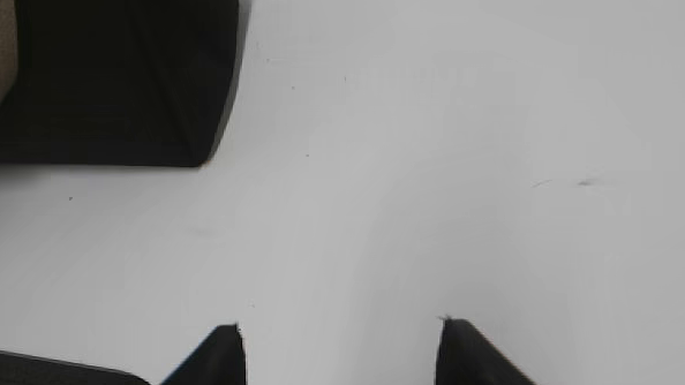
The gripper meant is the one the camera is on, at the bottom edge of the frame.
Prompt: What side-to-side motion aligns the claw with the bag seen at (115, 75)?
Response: Left: 115 millimeters.

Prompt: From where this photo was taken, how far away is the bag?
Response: Approximately 300 millimeters.

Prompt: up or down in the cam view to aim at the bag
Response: Up.

